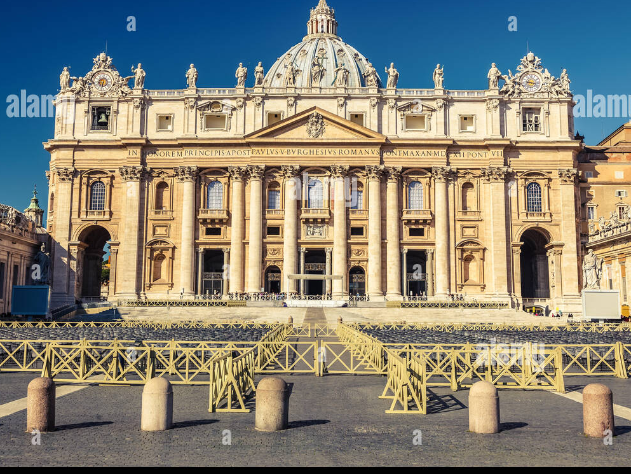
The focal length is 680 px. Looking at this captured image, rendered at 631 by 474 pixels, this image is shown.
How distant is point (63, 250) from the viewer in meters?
65.8

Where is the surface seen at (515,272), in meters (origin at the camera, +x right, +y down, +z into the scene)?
(19.36, 3.43, 65.28)

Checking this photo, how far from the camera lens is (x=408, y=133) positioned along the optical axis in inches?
2632

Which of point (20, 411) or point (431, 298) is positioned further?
point (431, 298)

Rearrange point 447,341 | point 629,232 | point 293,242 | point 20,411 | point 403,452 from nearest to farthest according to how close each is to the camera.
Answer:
1. point 403,452
2. point 20,411
3. point 447,341
4. point 629,232
5. point 293,242

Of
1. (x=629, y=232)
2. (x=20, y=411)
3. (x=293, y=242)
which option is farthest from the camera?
(x=293, y=242)

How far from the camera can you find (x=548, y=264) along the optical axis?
224 ft

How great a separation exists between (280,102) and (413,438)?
58.9 m

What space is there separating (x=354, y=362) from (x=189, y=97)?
4994cm

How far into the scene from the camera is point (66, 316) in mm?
48105

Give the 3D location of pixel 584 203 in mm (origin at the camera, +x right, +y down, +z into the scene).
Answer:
(27981, -3510, 70009)

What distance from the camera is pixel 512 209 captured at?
6637 centimetres

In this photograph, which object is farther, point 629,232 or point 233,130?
point 233,130

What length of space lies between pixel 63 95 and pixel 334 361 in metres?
56.6

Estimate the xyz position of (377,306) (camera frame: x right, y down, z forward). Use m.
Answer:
(5.02, 5.63, 54.64)

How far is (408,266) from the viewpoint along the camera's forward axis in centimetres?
6906

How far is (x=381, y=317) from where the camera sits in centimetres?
4790

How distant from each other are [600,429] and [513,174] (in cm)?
5852

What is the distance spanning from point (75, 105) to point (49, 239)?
45.1ft

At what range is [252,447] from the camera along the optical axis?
10.2 metres

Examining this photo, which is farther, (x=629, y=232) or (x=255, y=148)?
(x=255, y=148)

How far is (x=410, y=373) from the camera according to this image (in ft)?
47.1
